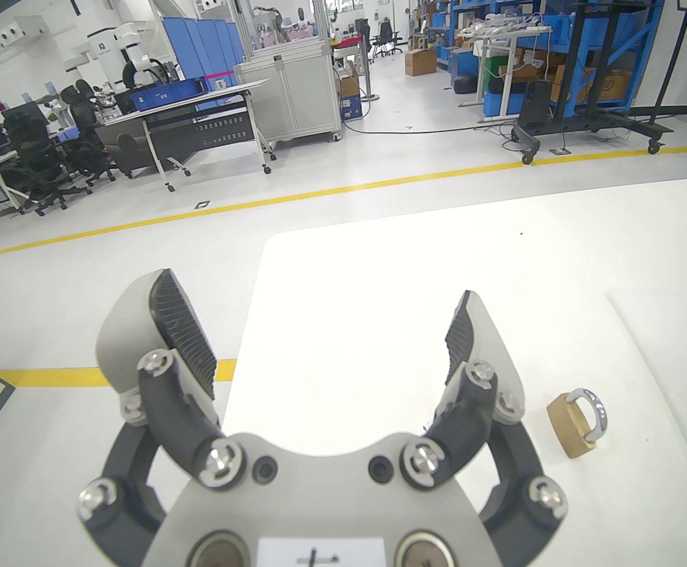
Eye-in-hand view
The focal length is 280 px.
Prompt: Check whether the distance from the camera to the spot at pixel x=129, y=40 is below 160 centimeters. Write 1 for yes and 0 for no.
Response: 0

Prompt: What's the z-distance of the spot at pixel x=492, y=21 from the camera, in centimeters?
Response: 207.7 centimeters.

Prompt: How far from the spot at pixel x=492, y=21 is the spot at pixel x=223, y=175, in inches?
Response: 109.6 inches.

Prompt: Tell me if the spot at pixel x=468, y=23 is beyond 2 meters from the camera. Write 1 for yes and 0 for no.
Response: 1

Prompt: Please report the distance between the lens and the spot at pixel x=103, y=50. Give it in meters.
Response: 2.778 meters.

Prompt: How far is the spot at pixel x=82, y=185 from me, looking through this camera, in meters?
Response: 3.436 meters.

